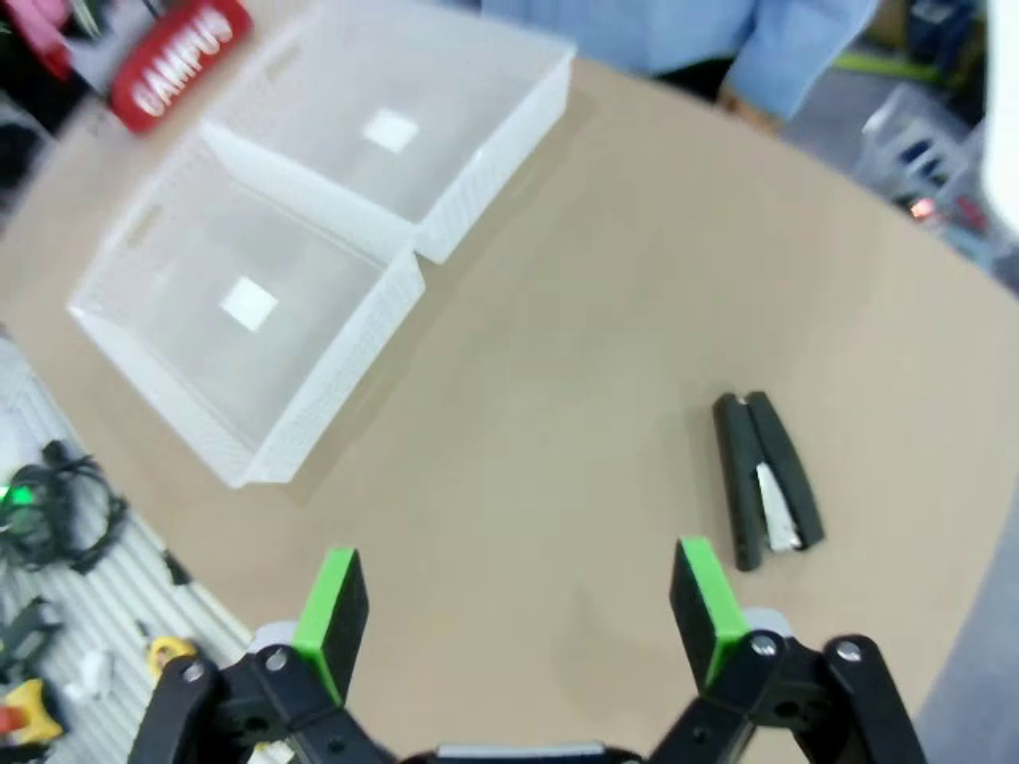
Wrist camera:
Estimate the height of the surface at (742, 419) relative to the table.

Measured up from the table, the surface at (742, 419) is at 2.6 cm.

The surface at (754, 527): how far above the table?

Measured up from the table, the surface at (754, 527) is at 2.3 cm.

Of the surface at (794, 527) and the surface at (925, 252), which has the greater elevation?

The one that's higher is the surface at (794, 527).

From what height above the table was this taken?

The lens's height over the table is 40.4 cm.

